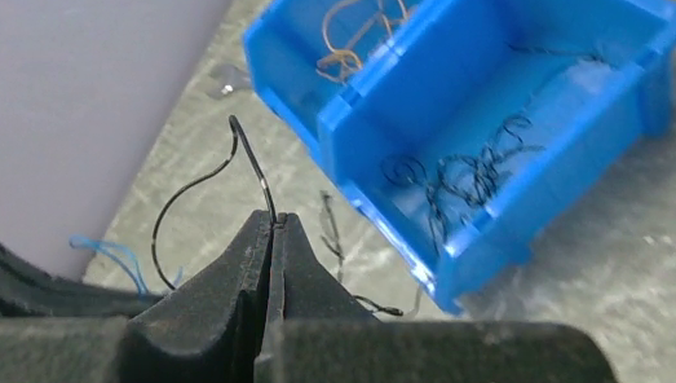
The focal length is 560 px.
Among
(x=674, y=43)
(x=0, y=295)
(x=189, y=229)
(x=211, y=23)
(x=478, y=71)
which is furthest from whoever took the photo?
(x=211, y=23)

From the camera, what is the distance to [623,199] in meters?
0.43

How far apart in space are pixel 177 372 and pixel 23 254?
778 millimetres

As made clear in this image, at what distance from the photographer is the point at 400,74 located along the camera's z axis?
1.443 ft

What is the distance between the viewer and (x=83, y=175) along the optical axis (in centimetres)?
73.2

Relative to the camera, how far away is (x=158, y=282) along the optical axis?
2.166 ft

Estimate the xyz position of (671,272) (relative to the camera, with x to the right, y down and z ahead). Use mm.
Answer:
(224, 53, 398)

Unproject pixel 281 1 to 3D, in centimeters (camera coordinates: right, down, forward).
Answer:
(-5.4, -17.9, 51.5)

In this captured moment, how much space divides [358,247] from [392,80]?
16.8 cm

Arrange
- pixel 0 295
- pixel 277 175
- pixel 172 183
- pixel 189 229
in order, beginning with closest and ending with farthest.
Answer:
pixel 0 295 < pixel 277 175 < pixel 189 229 < pixel 172 183

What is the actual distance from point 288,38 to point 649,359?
15.58 inches

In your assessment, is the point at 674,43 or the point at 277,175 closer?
the point at 674,43

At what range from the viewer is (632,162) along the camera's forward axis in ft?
1.42

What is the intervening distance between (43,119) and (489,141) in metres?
0.53

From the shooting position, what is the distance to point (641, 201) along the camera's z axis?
0.42m

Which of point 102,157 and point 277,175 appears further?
point 102,157

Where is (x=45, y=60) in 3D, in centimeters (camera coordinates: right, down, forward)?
(-35.5, -15.9, 64.4)

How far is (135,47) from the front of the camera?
0.72 m

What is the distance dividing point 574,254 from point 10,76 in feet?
2.02

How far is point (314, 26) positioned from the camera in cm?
55.2

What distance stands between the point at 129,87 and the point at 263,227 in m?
0.68

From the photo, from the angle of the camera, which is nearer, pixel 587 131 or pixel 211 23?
pixel 587 131

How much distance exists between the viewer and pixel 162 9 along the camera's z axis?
0.73 meters
